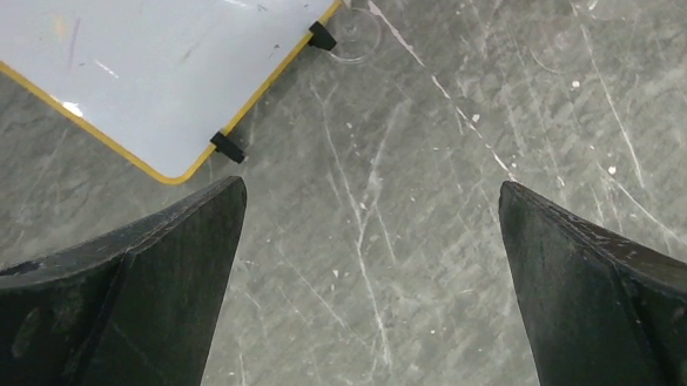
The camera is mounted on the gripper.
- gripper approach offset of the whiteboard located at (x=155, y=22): 253 mm.
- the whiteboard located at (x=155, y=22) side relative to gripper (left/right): Left.
